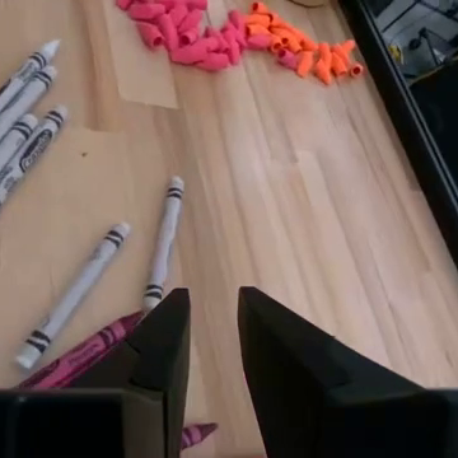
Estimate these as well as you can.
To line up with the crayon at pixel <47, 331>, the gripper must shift left.
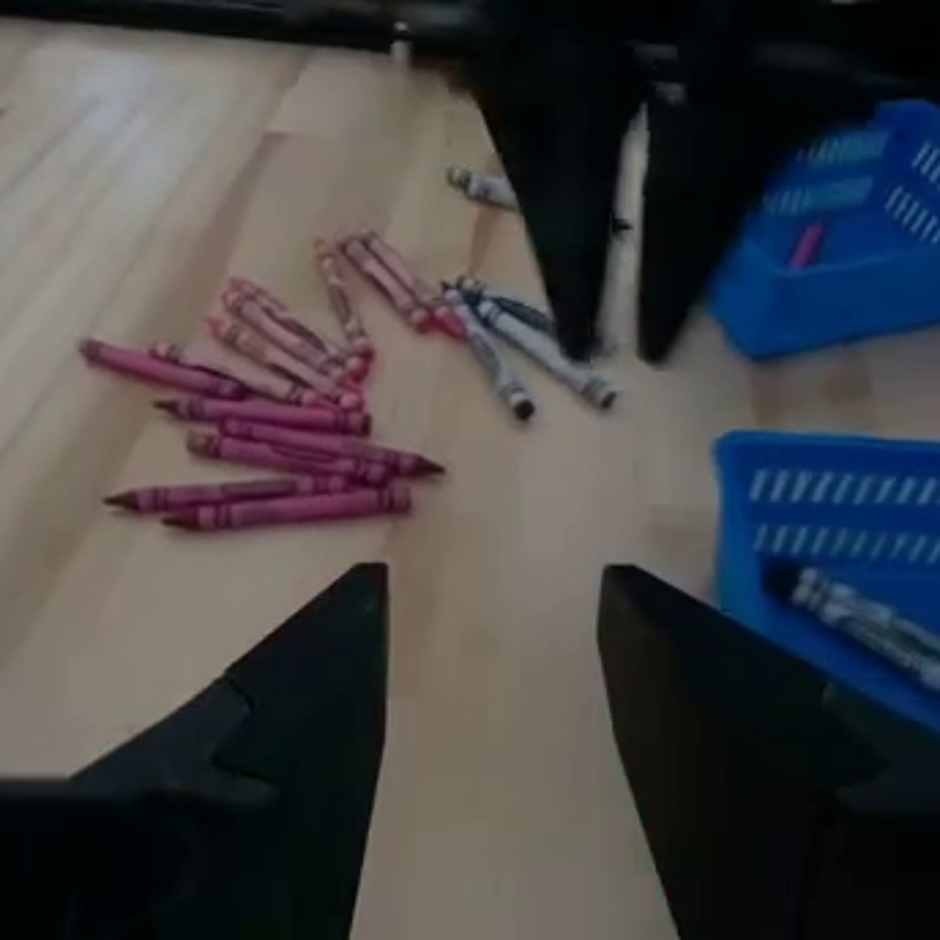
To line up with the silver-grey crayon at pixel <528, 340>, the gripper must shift right.
